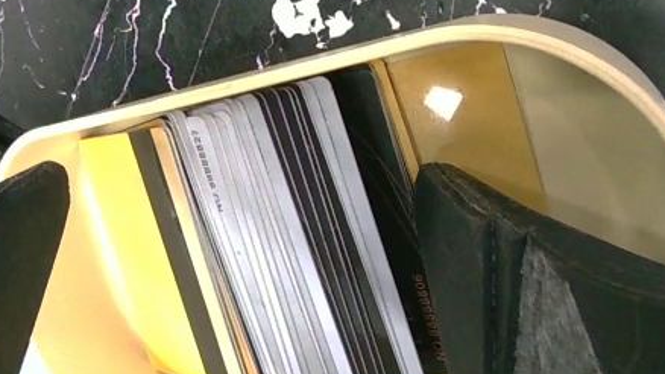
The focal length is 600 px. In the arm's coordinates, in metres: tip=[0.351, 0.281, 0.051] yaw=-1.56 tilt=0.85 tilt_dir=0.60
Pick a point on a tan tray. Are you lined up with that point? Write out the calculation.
Tan tray: at (564, 125)
Going straight down, the gripper lands at: (260, 162)
Error right in the image ≈ 0.070 m
Error up in the image ≈ 0.015 m
Image right, in the arm's axes = (cos(yaw), sin(yaw)) = (cos(-1.56), sin(-1.56)) = (0.011, -1.000)
Image up, in the arm's axes = (-sin(yaw), cos(yaw)) = (1.000, 0.011)
Move = error right * image right + error up * image up = 0.070 * (0.011, -1.000) + 0.015 * (1.000, 0.011) = (0.016, -0.070) m
New position = tip + move = (0.351, 0.281) + (0.016, -0.070) = (0.367, 0.211) m
Length of the move = sqrt(0.016^2 + (-0.070)^2) = 0.072 m
Lined up (within 0.02 m)? 0.072 >= 0.02, so no
